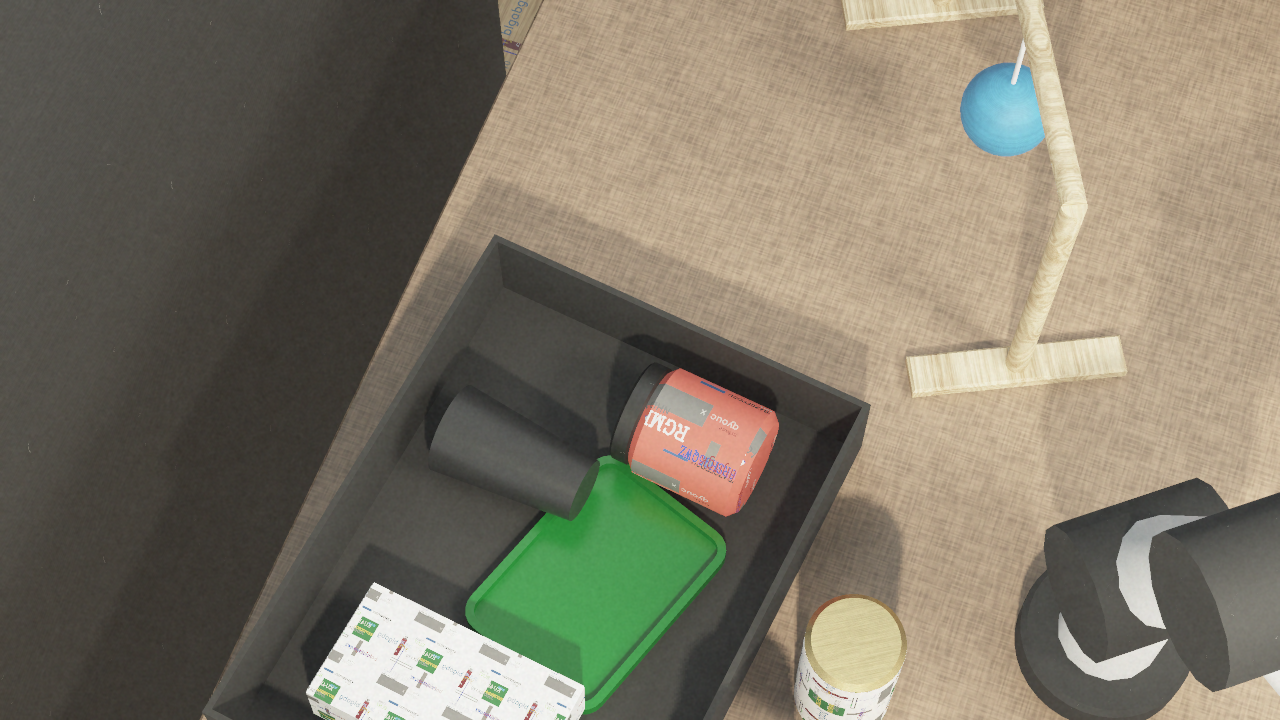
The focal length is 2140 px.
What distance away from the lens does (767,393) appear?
1551mm

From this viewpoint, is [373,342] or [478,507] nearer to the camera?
[478,507]

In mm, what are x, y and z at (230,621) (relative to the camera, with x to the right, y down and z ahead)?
(-432, 276, 2256)

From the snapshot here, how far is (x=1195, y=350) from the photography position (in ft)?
5.231

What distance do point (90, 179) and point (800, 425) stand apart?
0.554 m

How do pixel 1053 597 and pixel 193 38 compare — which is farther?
pixel 193 38

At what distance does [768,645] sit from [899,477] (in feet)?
0.526

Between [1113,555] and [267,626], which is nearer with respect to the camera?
[1113,555]

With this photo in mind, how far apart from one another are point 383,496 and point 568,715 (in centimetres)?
23.1

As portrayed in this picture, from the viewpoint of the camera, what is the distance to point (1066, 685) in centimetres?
144.9

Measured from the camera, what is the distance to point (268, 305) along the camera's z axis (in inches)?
80.55

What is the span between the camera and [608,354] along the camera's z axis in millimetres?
1592

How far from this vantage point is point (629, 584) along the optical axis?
151.2 centimetres

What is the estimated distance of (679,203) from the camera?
1.650m

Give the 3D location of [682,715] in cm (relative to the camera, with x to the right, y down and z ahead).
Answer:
(2.9, 24.5, 147.4)

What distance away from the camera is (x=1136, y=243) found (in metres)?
1.633
